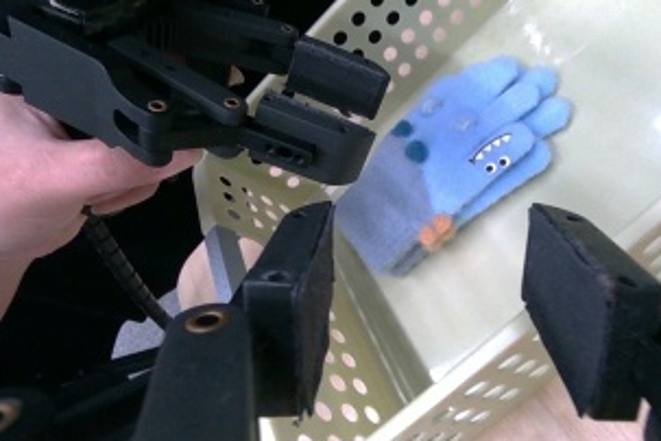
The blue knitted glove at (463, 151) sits 24.6 centimeters from the camera.
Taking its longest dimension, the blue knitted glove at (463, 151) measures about 14.1 centimeters.
